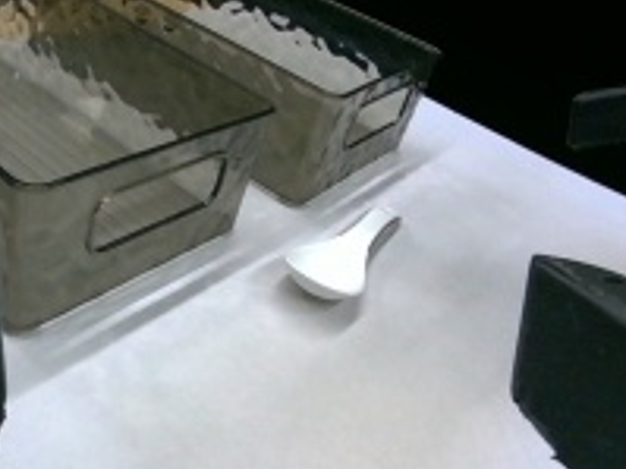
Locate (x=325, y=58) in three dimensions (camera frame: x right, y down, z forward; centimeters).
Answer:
(0.8, -13.7, 54.1)

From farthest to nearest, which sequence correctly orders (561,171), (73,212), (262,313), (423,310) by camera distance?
(561,171) → (423,310) → (262,313) → (73,212)

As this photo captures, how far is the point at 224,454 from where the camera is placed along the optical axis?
0.26 metres

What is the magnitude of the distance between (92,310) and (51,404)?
0.06 metres

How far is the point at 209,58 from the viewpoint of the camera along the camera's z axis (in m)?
0.41

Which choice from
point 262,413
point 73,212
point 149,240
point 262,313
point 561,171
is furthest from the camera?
point 561,171

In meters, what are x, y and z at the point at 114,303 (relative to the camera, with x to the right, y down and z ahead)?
(-0.091, 0.032, 0.304)

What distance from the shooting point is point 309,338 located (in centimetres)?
32.9

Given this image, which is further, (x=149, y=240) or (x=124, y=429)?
(x=149, y=240)

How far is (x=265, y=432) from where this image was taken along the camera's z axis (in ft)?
0.90

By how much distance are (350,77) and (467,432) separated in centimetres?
30.7

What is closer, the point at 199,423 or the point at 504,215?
the point at 199,423

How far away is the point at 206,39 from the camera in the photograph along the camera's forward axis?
1.329 ft

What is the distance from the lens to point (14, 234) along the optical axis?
0.24 metres

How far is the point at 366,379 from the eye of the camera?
1.050ft

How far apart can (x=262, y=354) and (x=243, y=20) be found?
34.6cm

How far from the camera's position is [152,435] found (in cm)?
25.4

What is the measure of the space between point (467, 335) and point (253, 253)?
12.0 centimetres

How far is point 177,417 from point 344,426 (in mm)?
72

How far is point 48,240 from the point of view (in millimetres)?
250

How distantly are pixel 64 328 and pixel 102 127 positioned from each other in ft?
0.58

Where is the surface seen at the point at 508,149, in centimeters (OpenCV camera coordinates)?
(16.0, -7.1, 60.5)

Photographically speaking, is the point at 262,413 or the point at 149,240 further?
the point at 149,240
